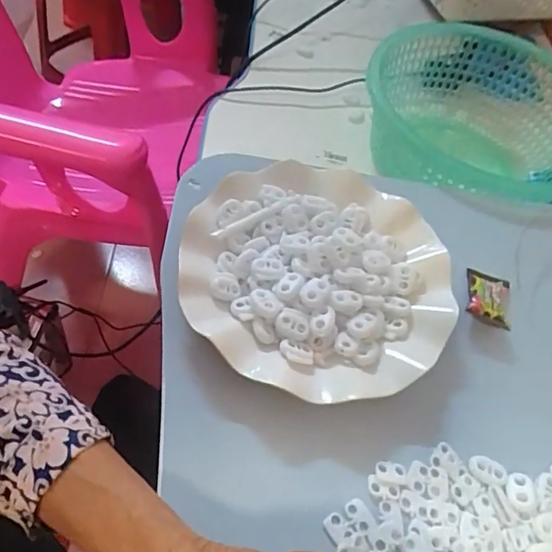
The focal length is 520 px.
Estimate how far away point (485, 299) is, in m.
0.364
